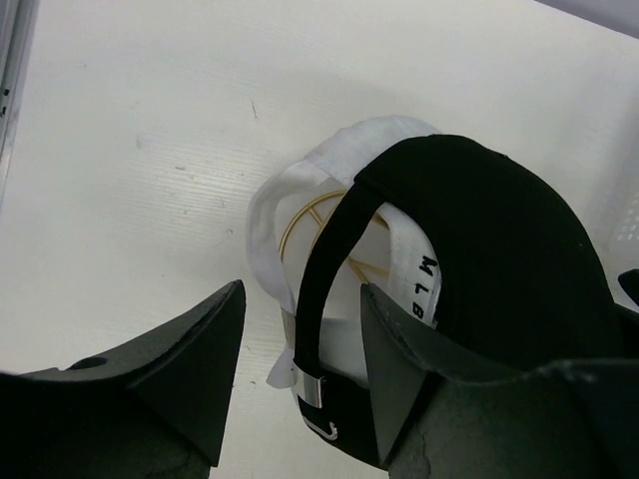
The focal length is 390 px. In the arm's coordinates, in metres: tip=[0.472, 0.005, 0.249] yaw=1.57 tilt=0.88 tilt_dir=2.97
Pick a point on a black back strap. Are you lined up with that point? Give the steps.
Black back strap: pixel (318, 288)
Where the gripper would land, going straight down: (300, 285)
Gap right in the image ≈ 0.007 m
Gap up in the image ≈ -0.001 m
Image right, in the arm's axes = (cos(yaw), sin(yaw)) = (cos(1.57), sin(1.57)) = (0.001, 1.000)
Image up, in the arm's axes = (-sin(yaw), cos(yaw)) = (-1.000, 0.001)
Move = gap right × image right + gap up × image up = 0.007 × (0.001, 1.000) + (-0.001) × (-1.000, 0.001) = (0.001, 0.007) m
New position = tip + move = (0.472, 0.005) + (0.001, 0.007) = (0.473, 0.012) m
Length of the move = √(0.001² + 0.007²) = 0.007 m
Lined up (within 0.02 m)? 0.007 < 0.02, so yes
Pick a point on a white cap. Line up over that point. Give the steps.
White cap: pixel (291, 190)
Where the gripper would land, going straight down: (300, 285)
Gap right in the image ≈ -0.002 m
Gap up in the image ≈ 0.040 m
Image right, in the arm's axes = (cos(yaw), sin(yaw)) = (cos(1.57), sin(1.57)) = (0.001, 1.000)
Image up, in the arm's axes = (-sin(yaw), cos(yaw)) = (-1.000, 0.001)
Move = gap right × image right + gap up × image up = -0.002 × (0.001, 1.000) + 0.040 × (-1.000, 0.001) = (-0.040, -0.002) m
New position = tip + move = (0.472, 0.005) + (-0.040, -0.002) = (0.432, 0.003) m
Length of the move = √((-0.040)² + (-0.002)²) = 0.040 m
Lined up already (within 0.02 m)? 0.040 ≥ 0.02, so no
